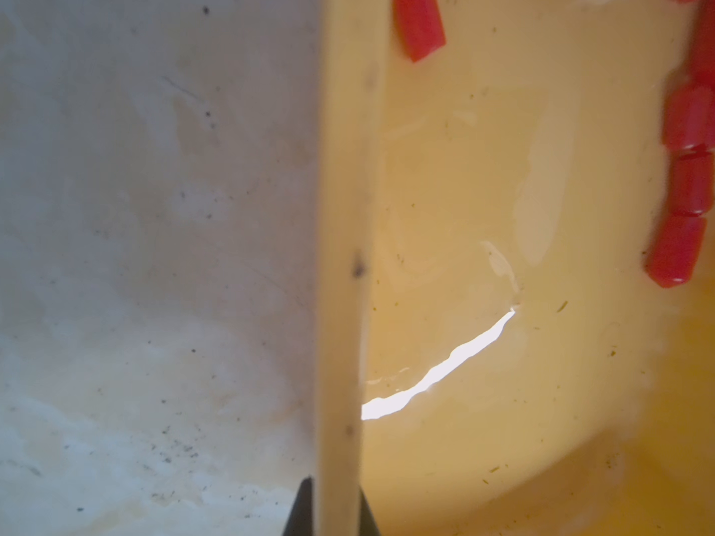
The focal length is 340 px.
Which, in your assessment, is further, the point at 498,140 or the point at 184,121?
the point at 498,140

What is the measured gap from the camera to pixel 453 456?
0.478 feet

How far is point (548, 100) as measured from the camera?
0.364 feet

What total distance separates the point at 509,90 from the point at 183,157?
0.311 feet

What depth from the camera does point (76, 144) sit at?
83 millimetres

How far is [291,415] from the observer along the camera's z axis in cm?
13.3

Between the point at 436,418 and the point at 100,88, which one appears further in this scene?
the point at 436,418

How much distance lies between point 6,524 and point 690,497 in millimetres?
276

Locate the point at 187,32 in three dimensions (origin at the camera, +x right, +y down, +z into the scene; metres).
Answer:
(-0.043, -0.055, 0.083)

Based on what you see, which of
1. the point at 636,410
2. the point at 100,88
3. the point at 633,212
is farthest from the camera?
the point at 636,410

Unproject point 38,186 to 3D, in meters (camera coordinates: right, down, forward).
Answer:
(-0.088, -0.021, 0.083)

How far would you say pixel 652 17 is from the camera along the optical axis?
4.38 inches

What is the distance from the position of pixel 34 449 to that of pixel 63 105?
0.378ft

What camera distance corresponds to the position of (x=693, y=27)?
0.376 feet

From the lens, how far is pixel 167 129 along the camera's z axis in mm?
88

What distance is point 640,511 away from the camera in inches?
6.14

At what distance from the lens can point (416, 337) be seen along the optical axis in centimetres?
12.5

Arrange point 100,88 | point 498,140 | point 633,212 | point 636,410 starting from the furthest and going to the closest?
point 636,410 > point 633,212 > point 498,140 > point 100,88

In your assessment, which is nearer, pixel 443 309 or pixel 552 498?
pixel 443 309

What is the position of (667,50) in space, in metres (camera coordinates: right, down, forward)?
(0.089, -0.059, 0.116)

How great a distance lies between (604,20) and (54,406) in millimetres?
208

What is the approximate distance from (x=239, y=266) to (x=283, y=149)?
0.04m

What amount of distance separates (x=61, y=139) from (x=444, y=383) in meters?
0.14
